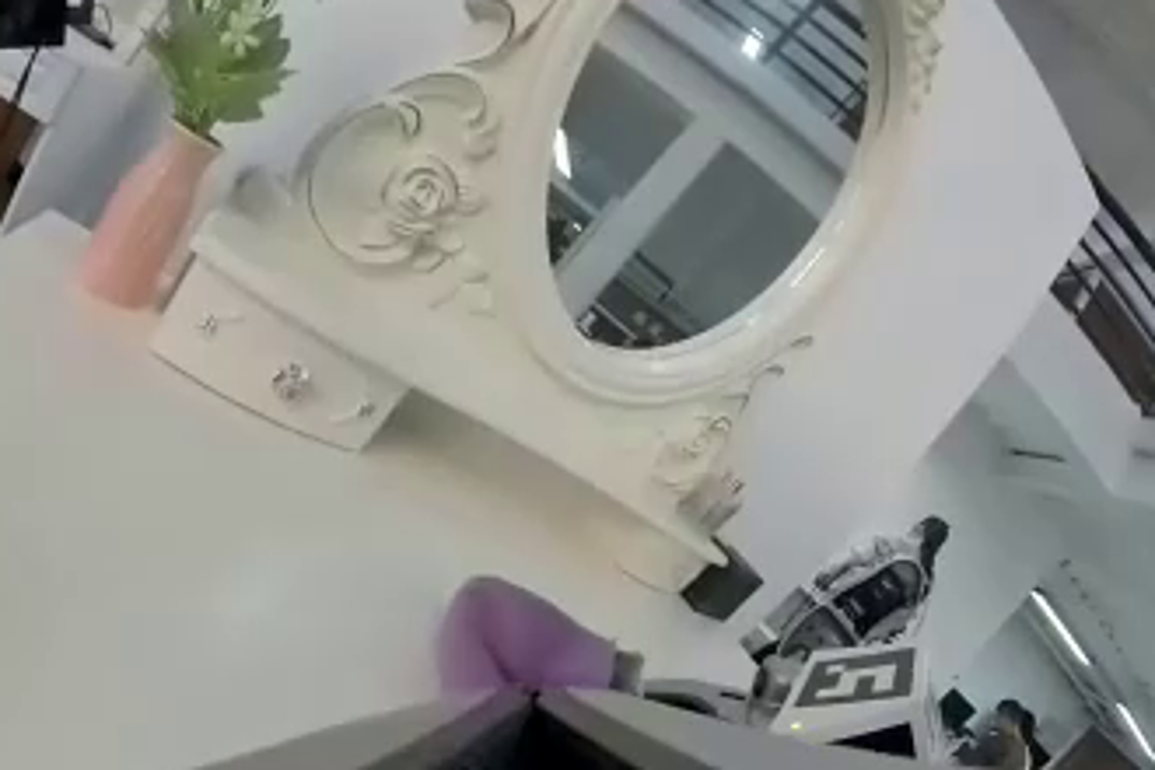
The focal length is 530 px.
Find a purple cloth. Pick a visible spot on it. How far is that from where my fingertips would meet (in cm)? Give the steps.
Where the fingertips would meet: at (554, 676), depth ≈ 11.0 cm
Purple cloth: at (505, 635), depth ≈ 28.8 cm
Forward = object depth − fingertip depth = 28.8 − 11.0 = 17.8 cm
Right of the fingertips ≈ -1.5 cm
Down from the fingertips ≈ 6.1 cm
Distance = √(forward² + right² + down²) = √(17.8² + (-1.5)² + 6.1²) = 18.9 cm
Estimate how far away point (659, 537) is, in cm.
64.5
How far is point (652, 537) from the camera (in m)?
0.65
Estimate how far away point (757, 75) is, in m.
2.69
